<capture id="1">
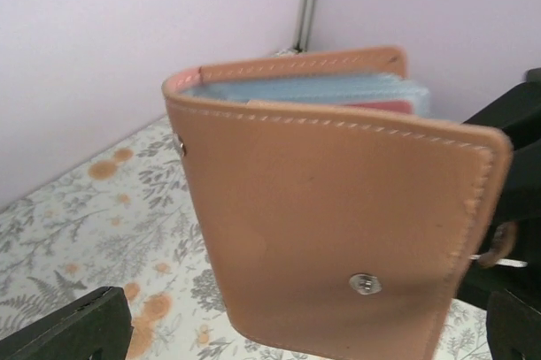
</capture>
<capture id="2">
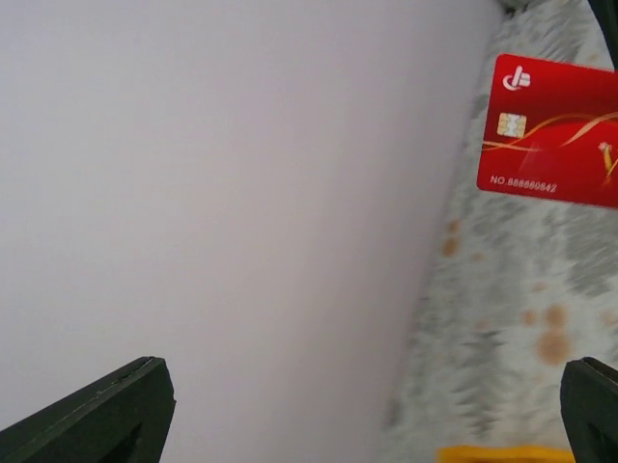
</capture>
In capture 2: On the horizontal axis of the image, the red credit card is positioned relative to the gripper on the right.
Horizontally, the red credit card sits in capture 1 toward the right.
